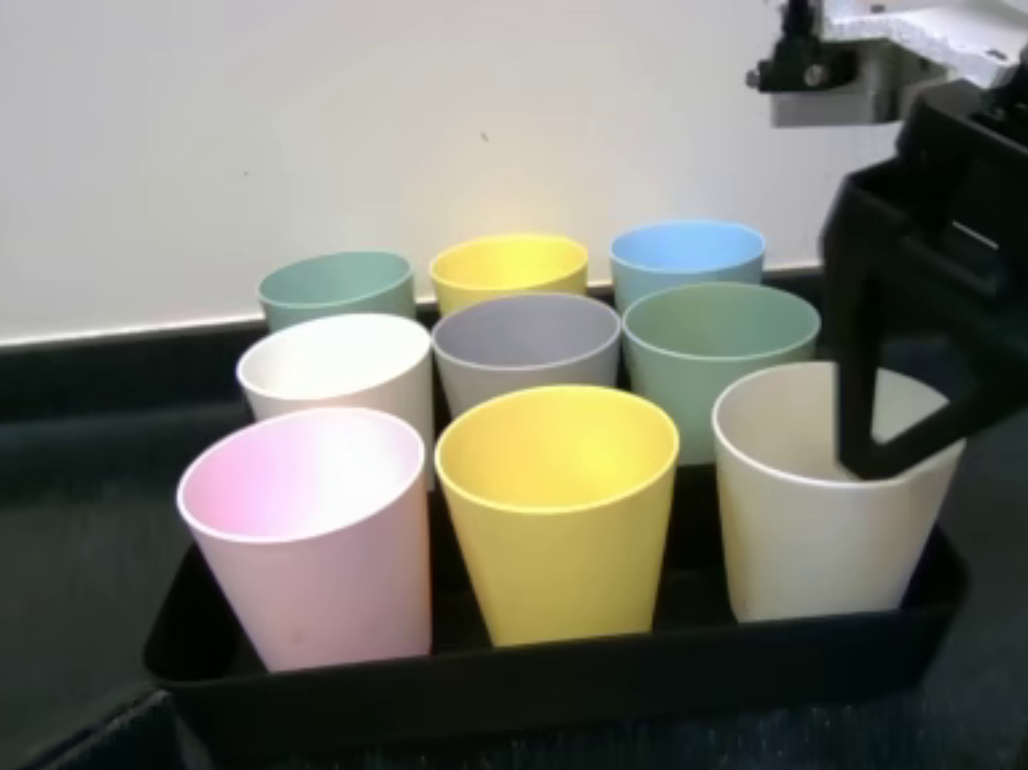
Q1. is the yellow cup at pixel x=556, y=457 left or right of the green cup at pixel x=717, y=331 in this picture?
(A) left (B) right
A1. (A) left

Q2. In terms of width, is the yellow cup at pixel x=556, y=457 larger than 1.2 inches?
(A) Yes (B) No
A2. (A) Yes

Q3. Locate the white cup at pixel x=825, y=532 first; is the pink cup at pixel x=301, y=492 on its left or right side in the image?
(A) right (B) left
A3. (B) left

